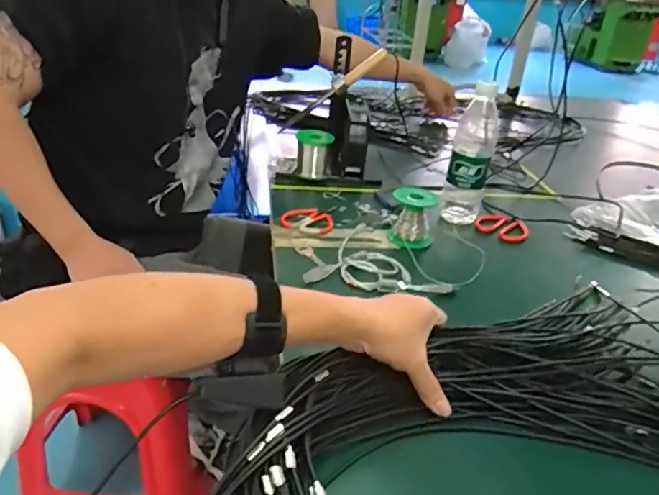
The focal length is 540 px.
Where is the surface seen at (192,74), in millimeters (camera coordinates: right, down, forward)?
(-236, -298, 937)

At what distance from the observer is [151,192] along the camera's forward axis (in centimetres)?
94.1

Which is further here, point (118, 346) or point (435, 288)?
point (435, 288)

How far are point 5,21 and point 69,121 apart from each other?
0.509 feet

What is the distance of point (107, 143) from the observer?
0.884m

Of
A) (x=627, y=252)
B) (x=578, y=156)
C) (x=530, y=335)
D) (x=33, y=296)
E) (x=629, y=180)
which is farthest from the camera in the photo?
(x=578, y=156)

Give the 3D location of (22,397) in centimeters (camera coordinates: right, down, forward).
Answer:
(-15.3, 7.5, 27.0)

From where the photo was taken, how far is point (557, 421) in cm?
51.9

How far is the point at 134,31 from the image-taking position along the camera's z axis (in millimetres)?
798

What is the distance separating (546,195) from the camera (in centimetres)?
104.3

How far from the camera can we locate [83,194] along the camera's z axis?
901 mm

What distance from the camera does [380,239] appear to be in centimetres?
80.8

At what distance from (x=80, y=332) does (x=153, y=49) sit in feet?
2.084

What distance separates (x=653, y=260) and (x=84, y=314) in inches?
32.09

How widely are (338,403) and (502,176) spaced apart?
2.713 ft

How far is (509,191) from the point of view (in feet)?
3.421

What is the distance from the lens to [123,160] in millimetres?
908

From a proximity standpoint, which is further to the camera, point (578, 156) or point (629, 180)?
point (578, 156)

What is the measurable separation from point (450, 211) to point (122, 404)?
686mm

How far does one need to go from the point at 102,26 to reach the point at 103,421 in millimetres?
975

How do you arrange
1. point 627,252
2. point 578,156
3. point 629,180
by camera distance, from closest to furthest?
point 627,252 → point 629,180 → point 578,156

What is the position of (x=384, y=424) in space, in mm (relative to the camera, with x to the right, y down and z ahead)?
(49, 158, 486)

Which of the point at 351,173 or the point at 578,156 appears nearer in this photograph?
the point at 351,173
